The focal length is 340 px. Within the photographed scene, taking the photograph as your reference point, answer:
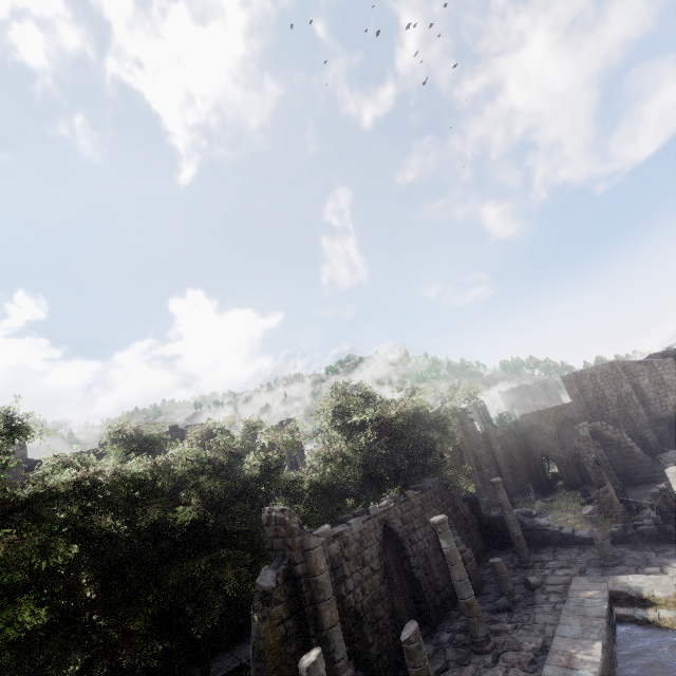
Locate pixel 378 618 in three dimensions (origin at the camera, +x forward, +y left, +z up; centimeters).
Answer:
(1153, -139, -957)

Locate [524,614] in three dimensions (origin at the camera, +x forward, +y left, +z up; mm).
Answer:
(12477, -6882, -10196)

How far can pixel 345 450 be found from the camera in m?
16.6

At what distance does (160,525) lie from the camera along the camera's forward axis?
11836 millimetres

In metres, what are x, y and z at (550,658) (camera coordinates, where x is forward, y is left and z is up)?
(9.32, -5.87, -8.84)

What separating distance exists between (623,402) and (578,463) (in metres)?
9.15

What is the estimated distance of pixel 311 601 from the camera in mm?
9617

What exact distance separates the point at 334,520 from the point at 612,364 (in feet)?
138

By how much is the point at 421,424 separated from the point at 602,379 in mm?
36307

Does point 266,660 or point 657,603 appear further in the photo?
point 657,603

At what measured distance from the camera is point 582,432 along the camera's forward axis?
112 ft

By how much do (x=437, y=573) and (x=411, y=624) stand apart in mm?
6493

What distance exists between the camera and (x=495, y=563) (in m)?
13.9

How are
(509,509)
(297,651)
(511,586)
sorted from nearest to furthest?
(297,651)
(511,586)
(509,509)

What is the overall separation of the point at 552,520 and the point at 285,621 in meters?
28.3

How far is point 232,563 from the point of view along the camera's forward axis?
11.8 metres

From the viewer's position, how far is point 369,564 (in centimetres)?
1216

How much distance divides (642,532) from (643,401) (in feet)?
106

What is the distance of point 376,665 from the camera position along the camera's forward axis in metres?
10.7

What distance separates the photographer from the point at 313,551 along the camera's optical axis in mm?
10016

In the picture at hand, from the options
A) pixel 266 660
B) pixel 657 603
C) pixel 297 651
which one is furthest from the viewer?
pixel 657 603

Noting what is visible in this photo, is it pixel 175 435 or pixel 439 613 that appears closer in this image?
pixel 439 613

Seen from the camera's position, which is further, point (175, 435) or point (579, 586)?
point (175, 435)
